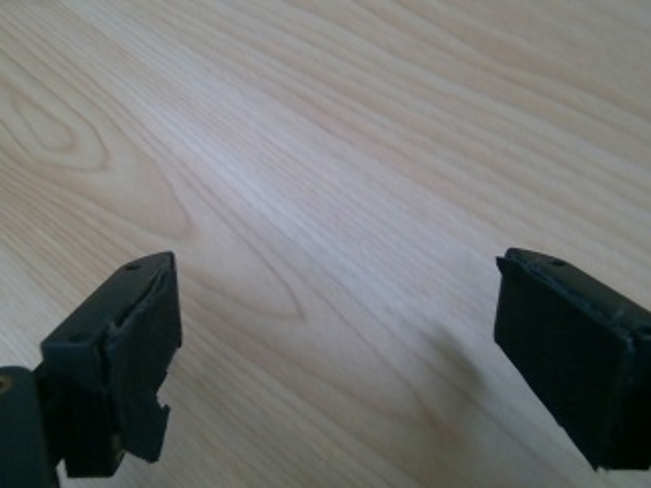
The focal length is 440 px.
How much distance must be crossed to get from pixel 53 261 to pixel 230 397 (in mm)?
70

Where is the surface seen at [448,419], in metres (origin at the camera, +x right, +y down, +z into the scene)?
(0.033, 0.047, 0.120)

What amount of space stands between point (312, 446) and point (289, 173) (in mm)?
85

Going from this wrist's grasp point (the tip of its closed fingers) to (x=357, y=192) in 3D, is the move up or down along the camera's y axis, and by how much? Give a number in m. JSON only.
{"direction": "up", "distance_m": 0.024}

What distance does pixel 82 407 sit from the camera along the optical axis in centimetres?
6.1

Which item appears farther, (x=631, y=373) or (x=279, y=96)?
(x=279, y=96)

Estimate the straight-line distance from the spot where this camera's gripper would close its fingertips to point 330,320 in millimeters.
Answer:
23

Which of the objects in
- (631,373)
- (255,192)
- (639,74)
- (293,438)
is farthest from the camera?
(639,74)

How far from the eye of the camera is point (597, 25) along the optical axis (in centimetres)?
18.4

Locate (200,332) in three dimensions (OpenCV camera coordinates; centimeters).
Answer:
(-3.6, 2.6, 12.6)

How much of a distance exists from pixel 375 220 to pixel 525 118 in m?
0.071

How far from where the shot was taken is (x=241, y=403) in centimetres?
11.9

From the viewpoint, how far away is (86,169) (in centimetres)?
14.7

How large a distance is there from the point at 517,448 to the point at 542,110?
117 mm

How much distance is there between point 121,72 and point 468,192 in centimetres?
13.6

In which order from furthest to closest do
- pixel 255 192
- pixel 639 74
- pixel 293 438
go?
pixel 639 74 → pixel 255 192 → pixel 293 438

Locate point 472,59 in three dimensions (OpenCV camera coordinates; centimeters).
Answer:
(5.7, -7.2, 17.4)

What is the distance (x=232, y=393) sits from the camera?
0.120 meters

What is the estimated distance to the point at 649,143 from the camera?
0.533ft

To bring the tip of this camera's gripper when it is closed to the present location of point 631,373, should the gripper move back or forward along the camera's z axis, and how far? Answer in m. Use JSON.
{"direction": "back", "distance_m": 0.048}

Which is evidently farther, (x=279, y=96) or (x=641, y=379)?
(x=279, y=96)

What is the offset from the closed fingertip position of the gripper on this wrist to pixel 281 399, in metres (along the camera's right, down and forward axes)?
(-0.015, 0.036, 0.007)

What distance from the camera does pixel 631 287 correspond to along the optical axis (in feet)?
0.456

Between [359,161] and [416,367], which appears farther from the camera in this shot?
[359,161]

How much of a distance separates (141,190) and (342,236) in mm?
69

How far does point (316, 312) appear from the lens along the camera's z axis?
5.14 inches

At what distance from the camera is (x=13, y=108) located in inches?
6.16
